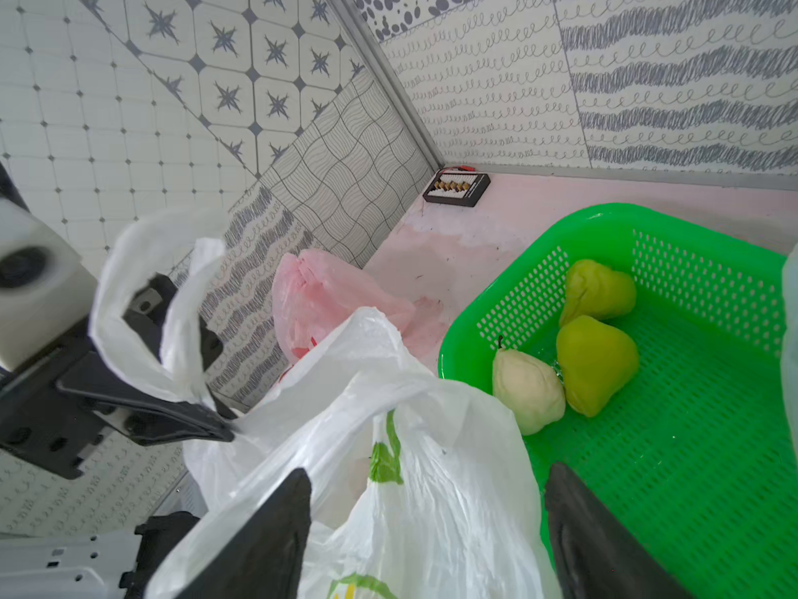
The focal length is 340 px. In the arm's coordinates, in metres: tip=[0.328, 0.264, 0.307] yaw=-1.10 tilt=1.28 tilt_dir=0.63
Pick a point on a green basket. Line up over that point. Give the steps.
Green basket: pixel (701, 465)
Spot straight below the gripper: (593, 590)
Offset right in the picture ≈ 0.111 m
Offset up in the picture ≈ 0.070 m
Picture right, in the arm's axes = (cos(yaw), sin(yaw)) = (cos(-1.10), sin(-1.10)) = (0.454, -0.891)
Picture up, in the arm's axes = (-sin(yaw), cos(yaw)) = (0.891, 0.454)
Move = offset right * picture right + offset up * picture up = 0.111 * (0.454, -0.891) + 0.070 * (0.891, 0.454) = (0.113, -0.067) m
Goal = tip + move = (0.328, 0.264) + (0.113, -0.067) = (0.441, 0.197) m
Length of the move = sqrt(0.113^2 + (-0.067)^2) = 0.131 m
Lined up to begin with (within 0.02 m)? 0.131 >= 0.02, so no
